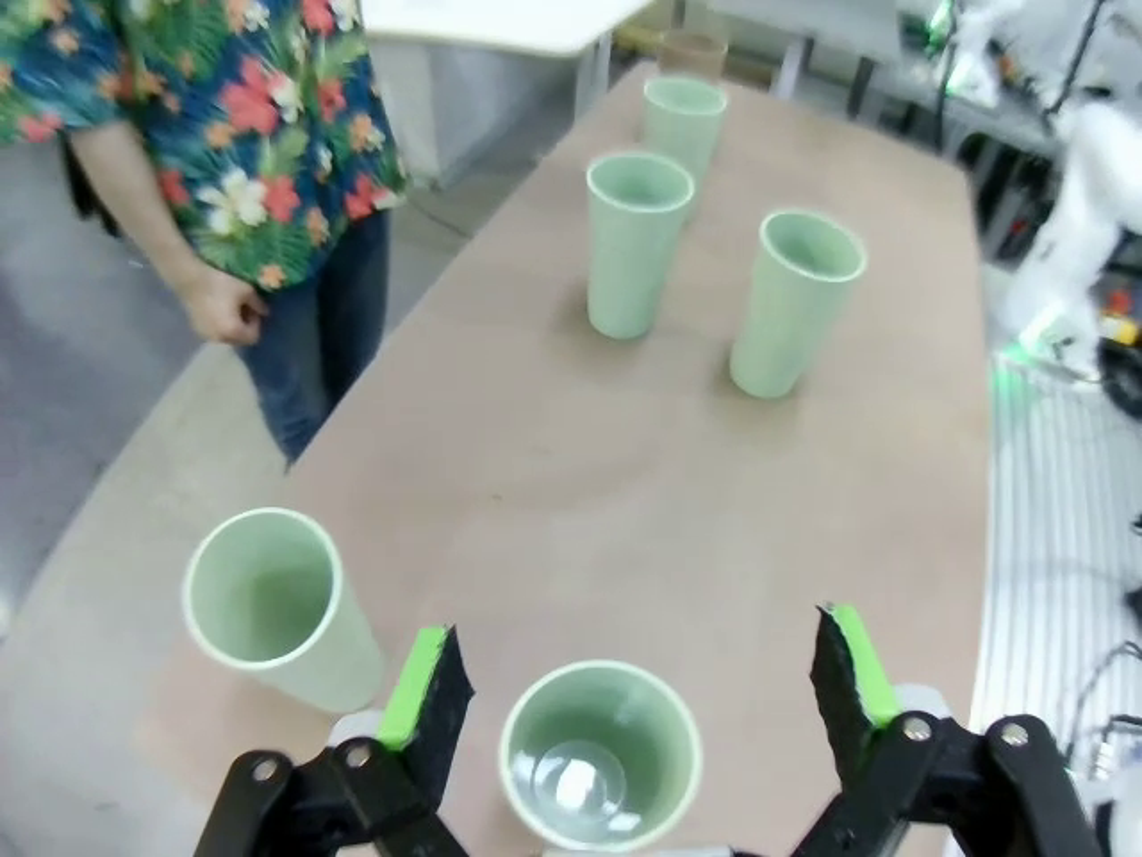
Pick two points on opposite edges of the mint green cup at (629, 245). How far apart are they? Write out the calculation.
Actual size ≈ 7.1 cm
Edge pixels: (591, 245), (675, 245)
Apparent size = 675 − 591 = 84 px
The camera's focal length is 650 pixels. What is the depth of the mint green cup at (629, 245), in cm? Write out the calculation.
Distance = focal length × actual size ÷ apparent size = 650 × 7.1 ÷ 84 = 54.9 cm
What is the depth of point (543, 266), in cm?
67.8
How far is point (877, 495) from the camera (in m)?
0.537
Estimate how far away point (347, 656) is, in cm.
33.8
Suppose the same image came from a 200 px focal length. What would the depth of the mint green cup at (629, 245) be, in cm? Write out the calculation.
Distance = focal length × actual size ÷ apparent size = 200 × 7.1 ÷ 84 = 16.9 cm
